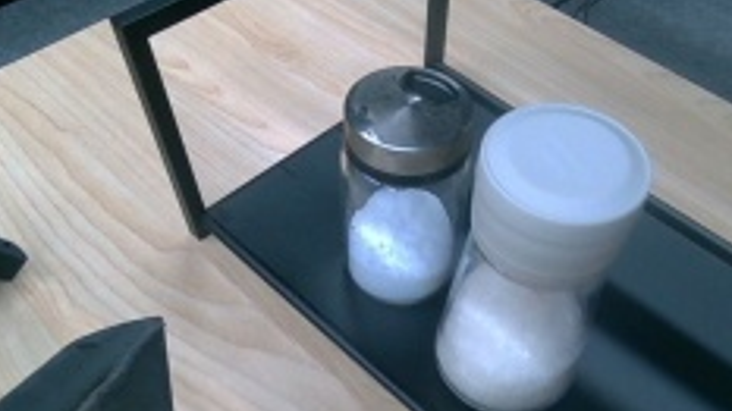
What's the depth of the smaller jar @ <406, 105> in this frame (centimeters)? No need to be exact. Tell me briefly.
=> The camera depth at the smaller jar @ <406, 105> is 28 cm.
What's the grasp width for the white jar lid @ <563, 180> (centimeters)? No need to be exact. Tell me briefly.
=> The white jar lid @ <563, 180> is roughly 5 cm across.
Camera distance of the white jar lid @ <563, 180> (centimeters)? No need to be exact. Use a full sentence.
=> From the viewpoint of this photo, the white jar lid @ <563, 180> is 22 cm away.
